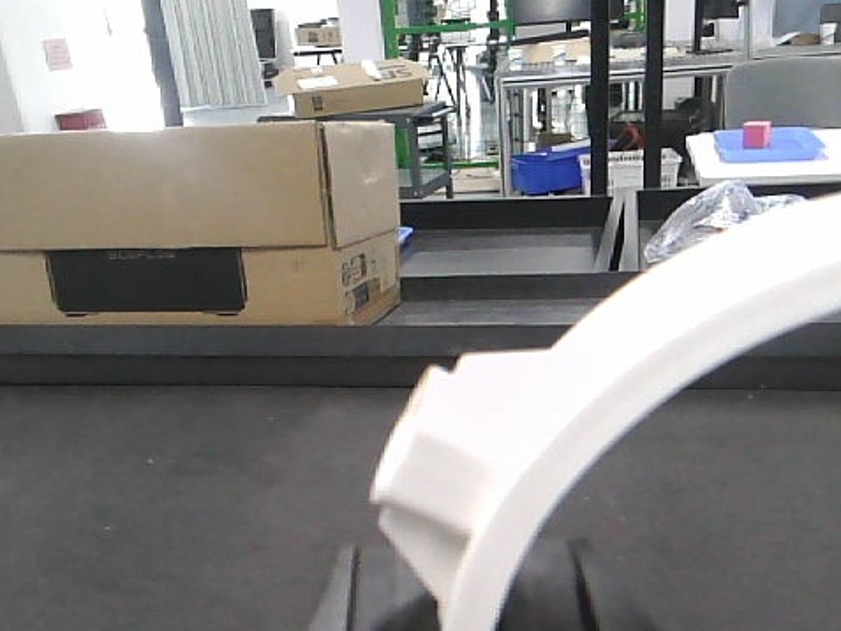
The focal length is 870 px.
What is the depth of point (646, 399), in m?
0.085
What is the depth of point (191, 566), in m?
0.703
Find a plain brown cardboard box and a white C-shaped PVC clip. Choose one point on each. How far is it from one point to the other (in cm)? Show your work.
Plain brown cardboard box: at (295, 194), depth: about 93.0 cm
White C-shaped PVC clip: at (494, 437), depth: about 8.6 cm
Gap across the image: about 26.4 cm
Depth gap = 93.0 - 8.6 = 84.4 cm
Total distance = sqrt(gap across the image^2 + depth gap^2) = sqrt(26.4^2 + 84.4^2) = 88.4 cm
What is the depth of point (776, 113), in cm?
273.0
